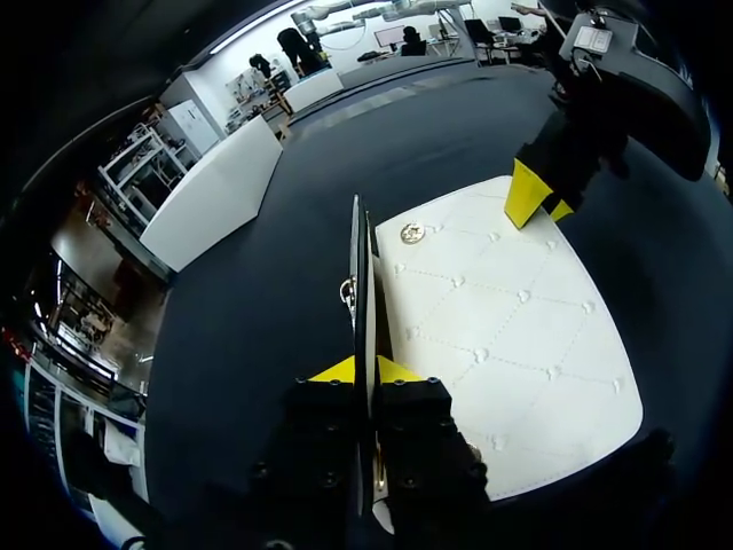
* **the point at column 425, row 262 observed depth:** 166 mm
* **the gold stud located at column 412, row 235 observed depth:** 184 mm
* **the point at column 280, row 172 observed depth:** 542 mm
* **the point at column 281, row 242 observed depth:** 346 mm
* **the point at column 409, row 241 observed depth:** 180 mm
